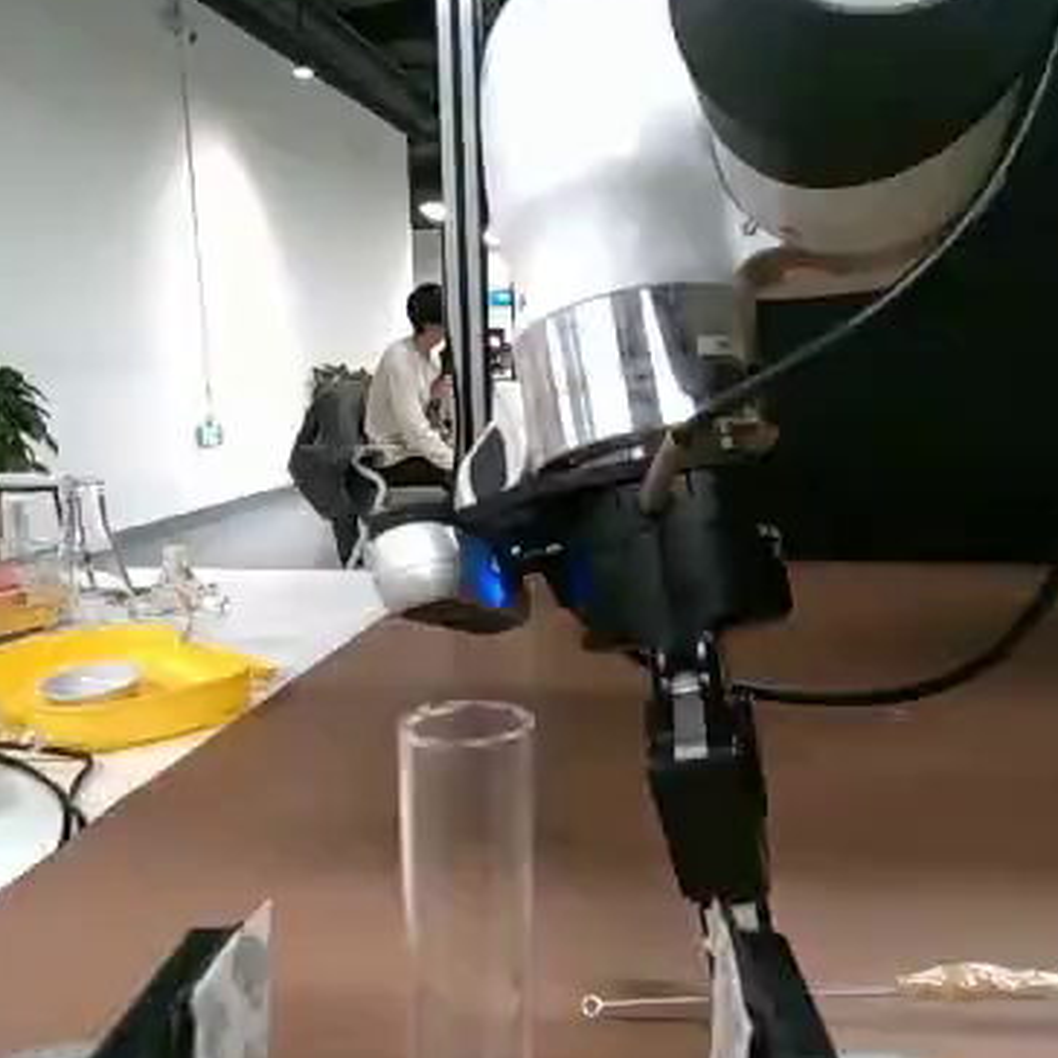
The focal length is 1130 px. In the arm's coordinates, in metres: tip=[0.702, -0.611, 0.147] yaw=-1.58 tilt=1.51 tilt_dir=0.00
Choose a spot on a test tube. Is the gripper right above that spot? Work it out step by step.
Test tube: at (466, 751)
Where the gripper would land: below the picture
Gap right in the picture ≈ -0.003 m
Gap up in the picture ≈ 0.014 m
Picture right, in the arm's axes = (cos(yaw), sin(yaw)) = (cos(-1.58), sin(-1.58)) = (-0.009, -1.000)
Picture up, in the arm's axes = (-sin(yaw), cos(yaw)) = (1.000, -0.009)
Move = gap right × picture right + gap up × picture up = -0.003 × (-0.009, -1.000) + 0.014 × (1.000, -0.009) = (0.014, 0.003) m
New position = tip + move = (0.702, -0.611) + (0.014, 0.003) = (0.716, -0.608) m
Distance to move = √(0.014² + 0.003²) = 0.014 m
Lined up (within 0.02 m)? 0.014 < 0.02, so yes
